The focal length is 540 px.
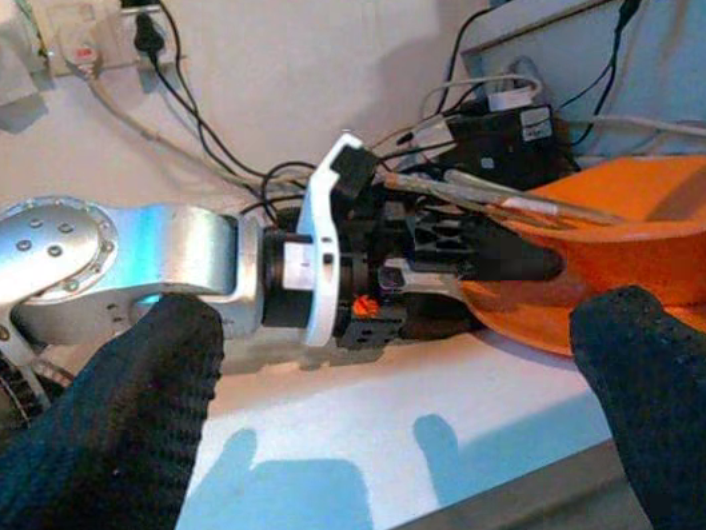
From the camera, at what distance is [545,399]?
234 mm

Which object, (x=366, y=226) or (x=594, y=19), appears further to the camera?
(x=594, y=19)

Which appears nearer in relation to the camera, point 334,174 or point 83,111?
point 334,174

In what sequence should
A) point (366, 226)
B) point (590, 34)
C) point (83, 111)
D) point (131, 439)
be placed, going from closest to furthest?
point (131, 439) < point (366, 226) < point (590, 34) < point (83, 111)

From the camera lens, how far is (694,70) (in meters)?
0.459

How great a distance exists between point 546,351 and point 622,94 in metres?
0.396

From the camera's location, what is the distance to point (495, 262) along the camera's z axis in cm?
26.2

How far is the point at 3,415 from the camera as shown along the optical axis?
0.440 metres

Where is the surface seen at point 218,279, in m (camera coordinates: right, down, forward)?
(-0.059, 0.006, 0.239)

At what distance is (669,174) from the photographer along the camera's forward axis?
360 mm

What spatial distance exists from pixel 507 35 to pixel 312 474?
0.655 meters

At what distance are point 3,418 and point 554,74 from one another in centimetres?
67.4

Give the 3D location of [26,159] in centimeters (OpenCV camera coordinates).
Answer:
(-40.1, -12.9, 66.9)

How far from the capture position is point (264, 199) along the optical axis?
736mm

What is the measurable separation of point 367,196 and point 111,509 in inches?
9.88

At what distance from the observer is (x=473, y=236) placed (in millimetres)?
267

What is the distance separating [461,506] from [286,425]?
0.111 metres

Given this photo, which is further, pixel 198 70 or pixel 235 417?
pixel 198 70

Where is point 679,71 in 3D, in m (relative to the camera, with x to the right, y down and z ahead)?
(0.298, -0.176, 0.473)

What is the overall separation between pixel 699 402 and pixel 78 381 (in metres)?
0.080

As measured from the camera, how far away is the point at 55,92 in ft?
2.161

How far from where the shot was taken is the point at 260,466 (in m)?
0.234

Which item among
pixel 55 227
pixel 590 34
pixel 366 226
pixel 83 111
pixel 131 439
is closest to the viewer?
pixel 131 439
